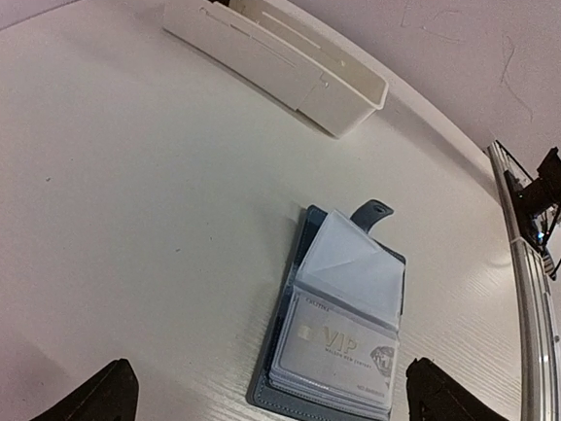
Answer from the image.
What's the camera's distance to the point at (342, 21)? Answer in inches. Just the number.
23.9
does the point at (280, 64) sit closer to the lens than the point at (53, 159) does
No
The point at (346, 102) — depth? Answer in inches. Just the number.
12.4
